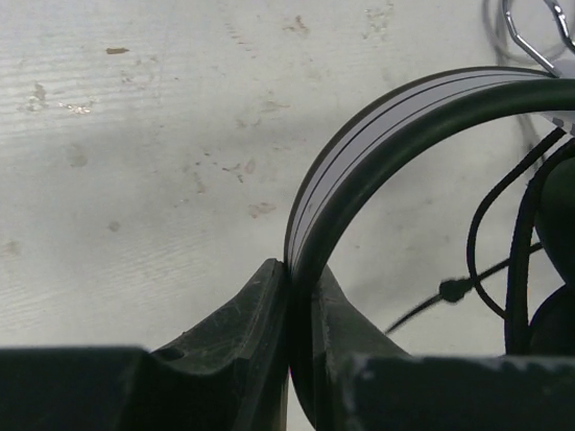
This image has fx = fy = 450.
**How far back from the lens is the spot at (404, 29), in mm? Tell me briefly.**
From where the picture was taken, the spot at (404, 29) is about 358 mm away.

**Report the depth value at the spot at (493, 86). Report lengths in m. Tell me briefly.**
The spot at (493, 86) has a depth from the camera of 0.108 m.

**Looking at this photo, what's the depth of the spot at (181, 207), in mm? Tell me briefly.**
Measured from the camera, the spot at (181, 207) is 317 mm away.

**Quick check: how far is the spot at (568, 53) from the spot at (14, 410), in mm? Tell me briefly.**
A string stretched from the spot at (568, 53) to the spot at (14, 410) would measure 528 mm.

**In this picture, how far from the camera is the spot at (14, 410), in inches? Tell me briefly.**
Measured from the camera, the spot at (14, 410) is 1.3 in away.

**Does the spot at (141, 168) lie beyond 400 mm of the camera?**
Nope

